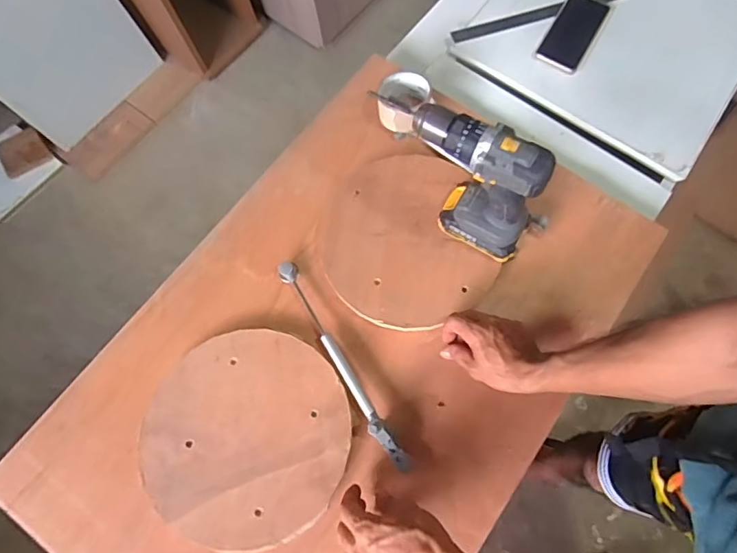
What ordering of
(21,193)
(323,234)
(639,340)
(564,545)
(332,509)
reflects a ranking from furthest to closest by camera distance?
(21,193) → (564,545) → (323,234) → (332,509) → (639,340)

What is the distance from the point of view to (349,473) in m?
0.650

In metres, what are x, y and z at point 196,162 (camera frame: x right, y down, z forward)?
(-0.479, -0.324, 1.482)

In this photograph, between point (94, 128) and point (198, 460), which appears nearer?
point (198, 460)

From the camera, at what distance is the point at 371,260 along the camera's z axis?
0.712 meters

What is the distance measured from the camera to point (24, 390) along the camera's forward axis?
1334mm

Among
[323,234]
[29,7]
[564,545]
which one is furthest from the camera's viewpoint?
[29,7]

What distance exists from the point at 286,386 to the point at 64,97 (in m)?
1.151

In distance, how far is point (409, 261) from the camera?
27.90 inches

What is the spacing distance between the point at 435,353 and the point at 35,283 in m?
1.166

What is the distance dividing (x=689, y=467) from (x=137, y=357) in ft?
2.279

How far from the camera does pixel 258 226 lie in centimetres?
76.3

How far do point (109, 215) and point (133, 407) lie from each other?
2.875 ft

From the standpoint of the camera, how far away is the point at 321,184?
774 millimetres

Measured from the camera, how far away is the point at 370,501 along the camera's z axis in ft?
2.095

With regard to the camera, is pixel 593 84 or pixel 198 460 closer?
pixel 198 460

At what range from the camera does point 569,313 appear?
2.263ft

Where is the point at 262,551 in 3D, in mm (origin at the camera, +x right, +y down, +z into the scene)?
(-124, 327, 643)

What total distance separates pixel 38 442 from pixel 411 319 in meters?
0.484

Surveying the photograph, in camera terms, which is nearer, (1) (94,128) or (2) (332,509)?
(2) (332,509)

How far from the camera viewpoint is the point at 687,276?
1.350m

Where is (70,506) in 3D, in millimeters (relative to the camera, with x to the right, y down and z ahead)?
(-355, 275, 669)

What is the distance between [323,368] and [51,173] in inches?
45.95
